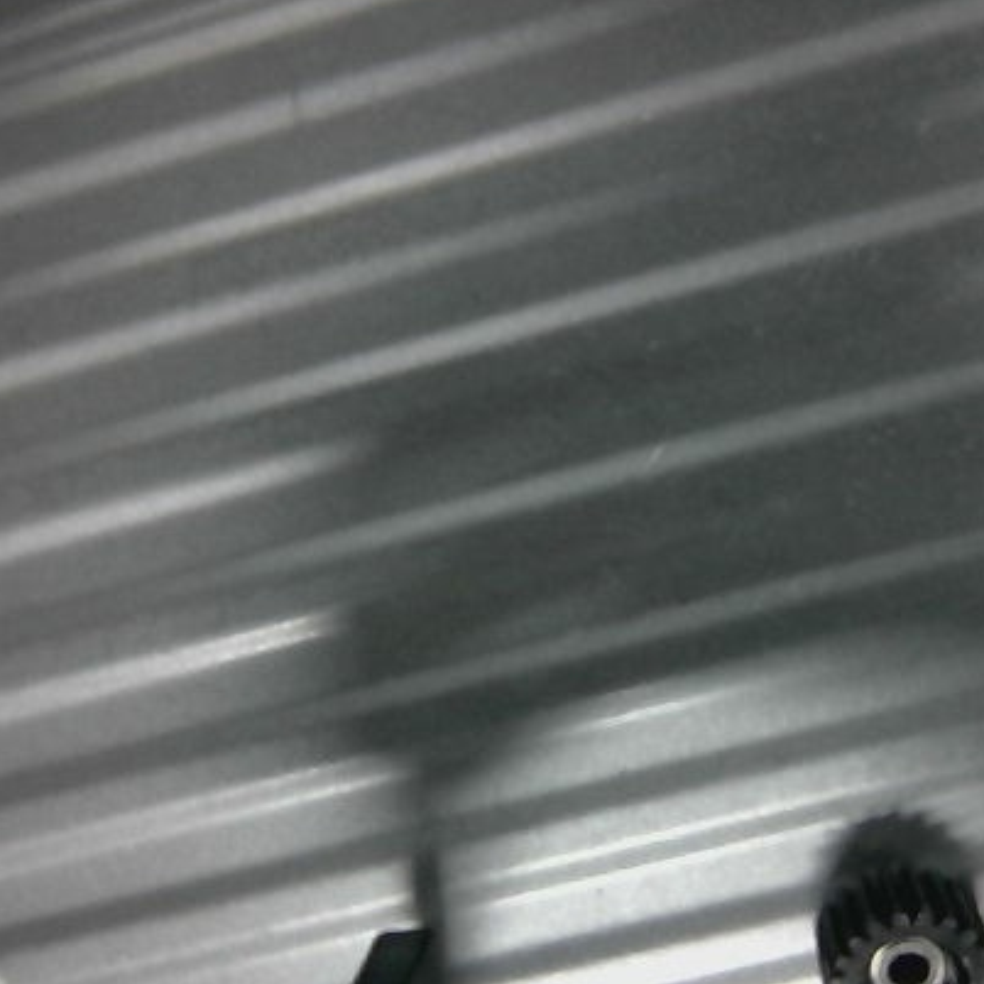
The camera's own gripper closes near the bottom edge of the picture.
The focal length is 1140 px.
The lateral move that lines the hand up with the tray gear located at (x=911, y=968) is 0.8 inches to the right.
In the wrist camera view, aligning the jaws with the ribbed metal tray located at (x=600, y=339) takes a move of 0.7 inches to the left and 3.4 inches up.
